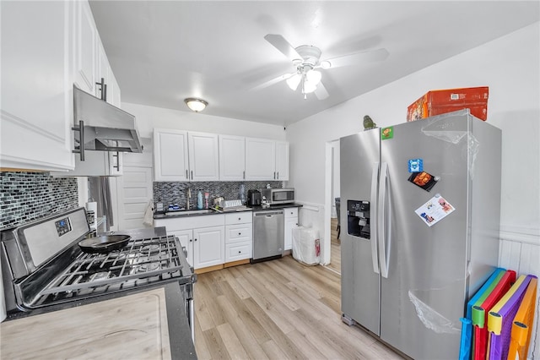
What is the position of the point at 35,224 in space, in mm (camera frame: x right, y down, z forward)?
(-999, 189, 900)

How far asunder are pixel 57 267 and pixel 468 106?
267cm

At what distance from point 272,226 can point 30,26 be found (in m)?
3.32

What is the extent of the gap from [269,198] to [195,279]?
2728 millimetres

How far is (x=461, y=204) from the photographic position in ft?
4.29

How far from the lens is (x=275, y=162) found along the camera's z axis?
156 inches

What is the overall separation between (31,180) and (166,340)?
3.46 ft

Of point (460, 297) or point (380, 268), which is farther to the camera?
point (380, 268)

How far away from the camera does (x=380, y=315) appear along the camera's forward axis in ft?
5.71

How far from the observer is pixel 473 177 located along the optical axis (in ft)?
4.34

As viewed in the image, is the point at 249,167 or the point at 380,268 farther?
the point at 249,167

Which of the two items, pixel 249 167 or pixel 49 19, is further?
pixel 249 167

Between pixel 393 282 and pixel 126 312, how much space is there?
1.74 metres

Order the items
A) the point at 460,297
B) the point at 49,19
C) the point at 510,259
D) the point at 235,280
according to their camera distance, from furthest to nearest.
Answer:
the point at 235,280 → the point at 510,259 → the point at 460,297 → the point at 49,19

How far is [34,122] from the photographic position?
51cm

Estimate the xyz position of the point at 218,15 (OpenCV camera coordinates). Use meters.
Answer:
(-0.34, -1.09, 1.40)

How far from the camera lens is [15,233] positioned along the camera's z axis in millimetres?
790

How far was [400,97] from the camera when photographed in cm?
229

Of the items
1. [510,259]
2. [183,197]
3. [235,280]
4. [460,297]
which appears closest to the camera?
[460,297]

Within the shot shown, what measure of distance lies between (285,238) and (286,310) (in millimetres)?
1518

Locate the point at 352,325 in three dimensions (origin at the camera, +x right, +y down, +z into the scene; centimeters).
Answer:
(78, 138, 200)

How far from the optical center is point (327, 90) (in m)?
2.57

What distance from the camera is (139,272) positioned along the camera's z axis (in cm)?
103
